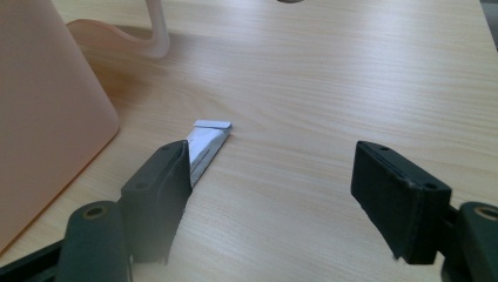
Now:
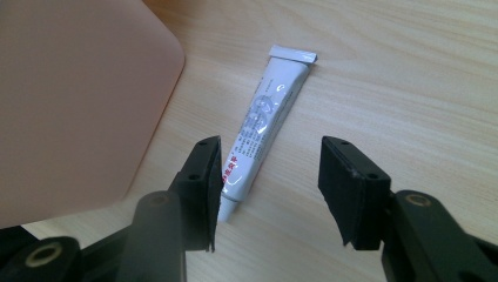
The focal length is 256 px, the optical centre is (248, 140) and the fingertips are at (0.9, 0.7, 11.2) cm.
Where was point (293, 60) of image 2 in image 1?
[212, 127]
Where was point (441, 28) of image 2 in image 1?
[323, 114]
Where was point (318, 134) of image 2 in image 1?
[233, 188]
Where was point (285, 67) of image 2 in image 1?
[205, 132]
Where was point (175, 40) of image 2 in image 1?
[113, 109]
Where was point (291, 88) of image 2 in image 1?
[208, 146]
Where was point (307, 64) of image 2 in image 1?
[223, 130]
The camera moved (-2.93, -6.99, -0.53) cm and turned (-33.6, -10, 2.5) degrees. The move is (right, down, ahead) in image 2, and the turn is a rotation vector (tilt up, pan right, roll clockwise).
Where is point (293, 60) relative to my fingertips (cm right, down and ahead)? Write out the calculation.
Match in image 1: (212, 127)
Lens distortion: small
Corrected for the turn = (212, 127) rotated by (33.6, 10, -2.5) degrees = (251, -48)
Disparity in y = -48 - 60 = -108 px
Pixels from centre = -48 - 140 = -188 px
Depth = (focal length * move down - pixels from centre * move ahead) / disparity = (256 * (-6.99) - (-188) * (-0.53)) / (-108) = (-1789.44 - 99.64) / (-108) = -1889.08 / (-108) = 17.5 cm
Right of the camera = (x - centre x) * depth / focal length = (293 - 248) * 17.5 / 256 = 3.1 cm
Down from the camera = (y - centre y) * depth / focal length = (60 - 140) * 17.5 / 256 = -5.5 cm
Offset = (right, down, depth) - fingertips = (3.1, -5.5, 17.5) - (0.9, 0.7, 11.2) = (2.2, -6.2, 6.3) cm
Would the fingertips close on that exact spot? no
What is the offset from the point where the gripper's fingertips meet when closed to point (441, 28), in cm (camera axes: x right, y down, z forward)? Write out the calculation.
Match in image 1: (323, 114)
Lens distortion: small
Corrected for the turn = (323, 114) rotated by (33.6, 10, -2.5) degrees = (403, -89)
Disparity in y = -89 - 28 = -117 px
Pixels from centre = -89 - 140 = -229 px
Depth = (focal length * move down - pixels from centre * move ahead) / disparity = (256 * (-6.99) - (-229) * (-0.53)) / (-117) = (-1789.44 - 121.37) / (-117) = -1910.81 / (-117) = 16.3 cm
Right of the camera = (x - centre x) * depth / focal length = (441 - 248) * 16.3 / 256 = 12.3 cm
Down from the camera = (y - centre y) * depth / focal length = (28 - 140) * 16.3 / 256 = -7.1 cm
Offset = (right, down, depth) - fingertips = (12.3, -7.1, 16.3) - (0.9, 0.7, 11.2) = (11.4, -7.8, 5.1) cm
Would the fingertips close on that exact spot? no
